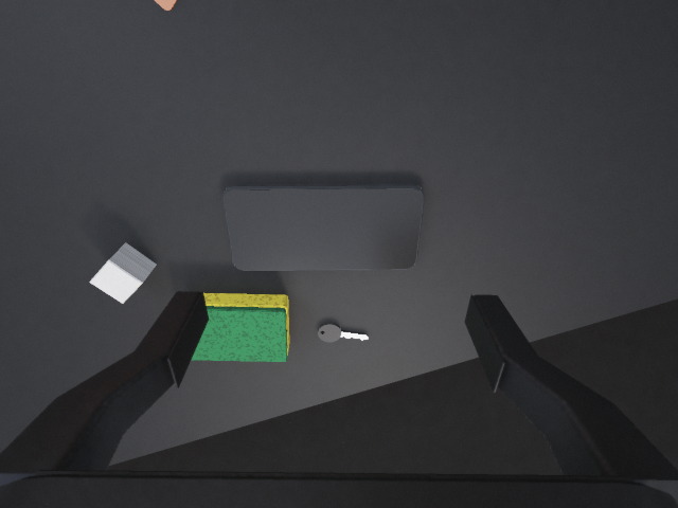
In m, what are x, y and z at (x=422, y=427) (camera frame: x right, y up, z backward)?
(0.150, -0.313, -0.701)

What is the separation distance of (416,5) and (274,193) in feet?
0.50

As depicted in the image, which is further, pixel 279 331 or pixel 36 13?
pixel 279 331

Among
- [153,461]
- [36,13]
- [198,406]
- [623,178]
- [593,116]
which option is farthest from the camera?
[153,461]

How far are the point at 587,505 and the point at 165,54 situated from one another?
29.5 centimetres

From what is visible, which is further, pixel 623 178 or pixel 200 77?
pixel 623 178

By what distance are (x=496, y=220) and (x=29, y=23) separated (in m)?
0.35

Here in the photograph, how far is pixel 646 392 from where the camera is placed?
1.972 feet

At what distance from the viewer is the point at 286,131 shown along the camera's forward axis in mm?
275

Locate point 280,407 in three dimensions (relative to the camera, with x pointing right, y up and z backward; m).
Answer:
(-0.064, -0.167, -0.420)

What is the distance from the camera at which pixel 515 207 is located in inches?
12.06

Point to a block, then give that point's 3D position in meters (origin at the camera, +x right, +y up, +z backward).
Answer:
(123, 273), at (-0.165, -0.015, -0.297)

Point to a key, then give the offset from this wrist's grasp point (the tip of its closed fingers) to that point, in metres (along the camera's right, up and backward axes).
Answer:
[335, 332], offset (-0.003, -0.054, -0.219)

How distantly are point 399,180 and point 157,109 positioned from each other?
0.586ft

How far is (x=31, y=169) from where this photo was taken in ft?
0.94

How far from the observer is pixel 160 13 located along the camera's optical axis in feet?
0.78

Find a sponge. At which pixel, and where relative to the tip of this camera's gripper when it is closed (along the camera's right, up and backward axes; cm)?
(245, 328), offset (-7.9, -4.4, -18.7)

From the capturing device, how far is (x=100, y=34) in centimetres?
24.3

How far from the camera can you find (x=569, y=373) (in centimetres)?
67.5

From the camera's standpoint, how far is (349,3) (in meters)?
0.24
